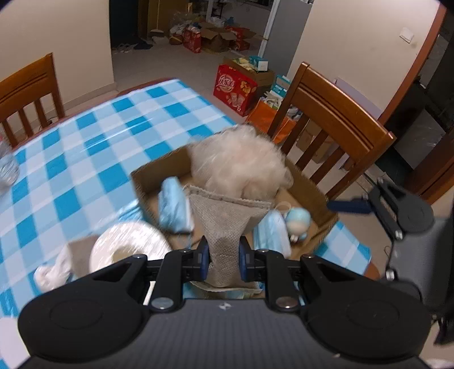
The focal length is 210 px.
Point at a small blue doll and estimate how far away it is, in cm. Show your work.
Position in the image: (296, 223)
Endpoints: (295, 207), (302, 240)
Size in the image = √((302 - 295)² + (240 - 207)²) = 34 px
Actual size ≈ 5.6 cm
Depth = focal length × actual size / size in the image = 210 × 5.6 / 34 = 34.6 cm
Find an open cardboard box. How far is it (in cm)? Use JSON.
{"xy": [159, 173], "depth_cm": 32.9}
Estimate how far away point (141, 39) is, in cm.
268.6
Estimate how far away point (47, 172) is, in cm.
34.2
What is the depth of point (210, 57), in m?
2.518
